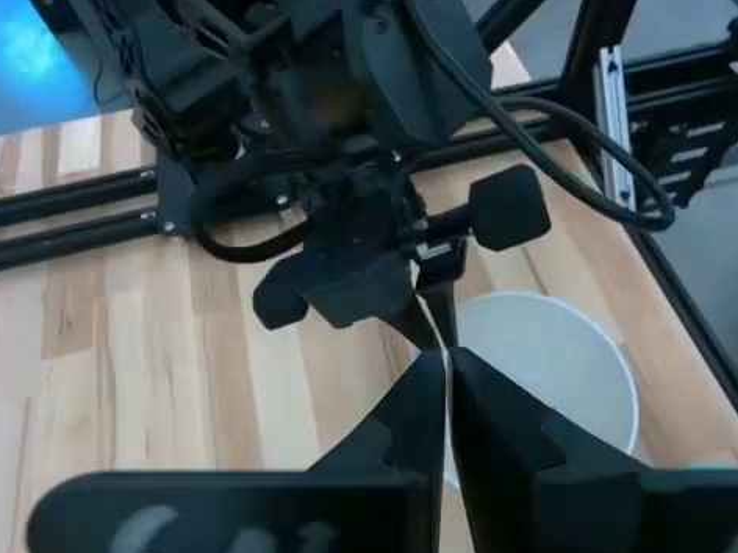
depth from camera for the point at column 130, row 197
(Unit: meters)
Around 0.524 m
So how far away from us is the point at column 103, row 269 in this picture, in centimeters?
Around 49.0 cm
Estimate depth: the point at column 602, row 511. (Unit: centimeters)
Around 4.1 cm
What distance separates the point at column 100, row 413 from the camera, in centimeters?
Around 41.8 cm
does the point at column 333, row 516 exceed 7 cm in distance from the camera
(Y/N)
N
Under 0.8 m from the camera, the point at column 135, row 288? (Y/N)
Y
